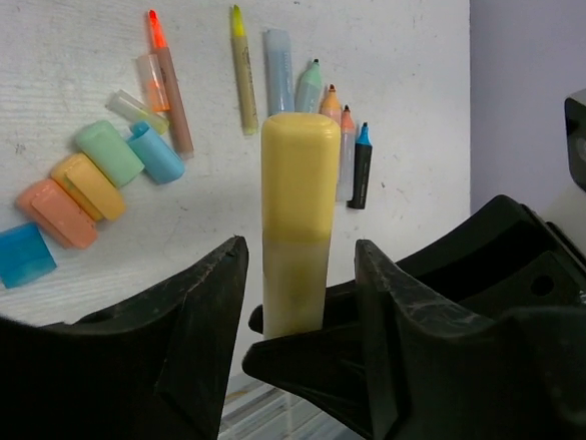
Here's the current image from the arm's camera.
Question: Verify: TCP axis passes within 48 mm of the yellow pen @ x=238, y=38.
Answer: No.

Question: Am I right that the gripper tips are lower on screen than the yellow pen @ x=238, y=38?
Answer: Yes.

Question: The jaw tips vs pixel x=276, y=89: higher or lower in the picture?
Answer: Lower.

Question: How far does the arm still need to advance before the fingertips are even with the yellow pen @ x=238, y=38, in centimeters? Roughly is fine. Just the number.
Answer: 23

